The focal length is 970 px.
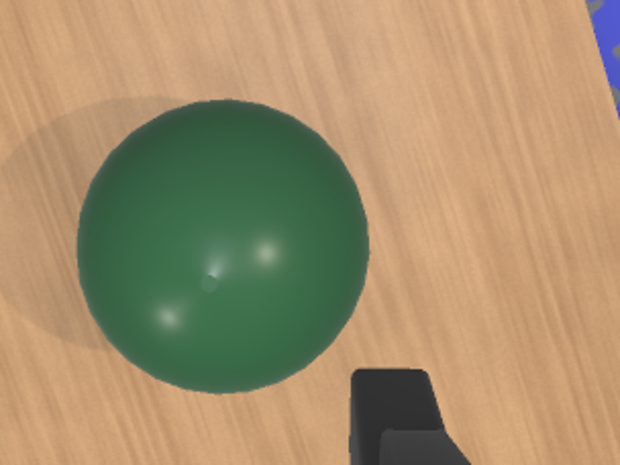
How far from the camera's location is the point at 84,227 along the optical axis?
0.209 metres

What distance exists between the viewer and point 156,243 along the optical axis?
0.639ft

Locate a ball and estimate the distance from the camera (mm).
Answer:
(223,247), 193 mm

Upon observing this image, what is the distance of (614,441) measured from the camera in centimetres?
27.2

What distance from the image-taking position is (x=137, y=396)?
0.270 m

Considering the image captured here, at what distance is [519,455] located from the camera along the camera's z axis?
0.273 metres

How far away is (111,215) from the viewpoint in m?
0.201
